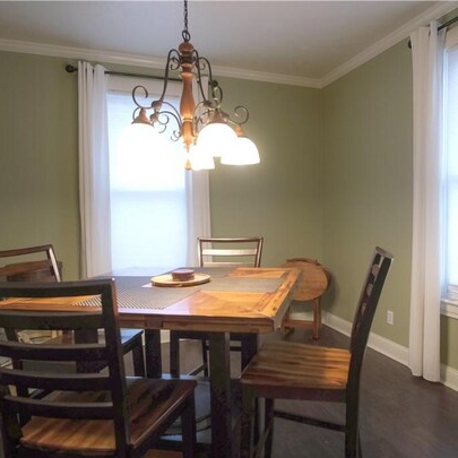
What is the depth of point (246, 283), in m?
1.72
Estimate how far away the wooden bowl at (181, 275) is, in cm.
179.2
